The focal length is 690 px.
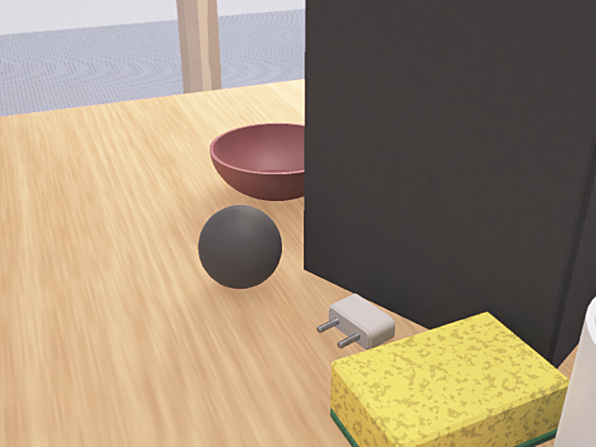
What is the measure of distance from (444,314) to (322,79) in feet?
0.526

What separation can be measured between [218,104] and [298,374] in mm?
478

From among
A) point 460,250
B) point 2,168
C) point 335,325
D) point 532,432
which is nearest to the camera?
point 532,432

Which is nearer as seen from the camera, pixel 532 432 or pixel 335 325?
pixel 532 432

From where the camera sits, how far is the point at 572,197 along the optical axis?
33.6 centimetres

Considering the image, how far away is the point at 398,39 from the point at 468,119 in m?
0.058

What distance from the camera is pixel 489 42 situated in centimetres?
33.6

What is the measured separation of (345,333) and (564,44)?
0.209 m

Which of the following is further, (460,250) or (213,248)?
(213,248)

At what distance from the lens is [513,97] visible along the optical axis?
0.338m

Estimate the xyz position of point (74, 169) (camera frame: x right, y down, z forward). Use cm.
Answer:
(-20.9, -5.0, 64.4)

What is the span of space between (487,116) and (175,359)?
0.732 ft

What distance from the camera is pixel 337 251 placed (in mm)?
463

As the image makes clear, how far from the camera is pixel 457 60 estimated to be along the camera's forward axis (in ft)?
1.152

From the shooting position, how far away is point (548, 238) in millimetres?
353

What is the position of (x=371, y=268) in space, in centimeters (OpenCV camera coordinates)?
(4.7, 2.9, 44.7)

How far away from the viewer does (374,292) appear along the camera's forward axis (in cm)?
45.3

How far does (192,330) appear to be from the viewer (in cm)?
43.2

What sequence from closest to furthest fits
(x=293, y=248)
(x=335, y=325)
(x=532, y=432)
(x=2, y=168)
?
(x=532, y=432) < (x=335, y=325) < (x=293, y=248) < (x=2, y=168)

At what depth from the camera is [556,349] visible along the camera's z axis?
1.259 feet

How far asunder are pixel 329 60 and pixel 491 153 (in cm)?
11.3

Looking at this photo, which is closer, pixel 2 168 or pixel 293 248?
pixel 293 248

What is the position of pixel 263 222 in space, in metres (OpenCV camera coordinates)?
(-0.023, -0.001, 0.449)
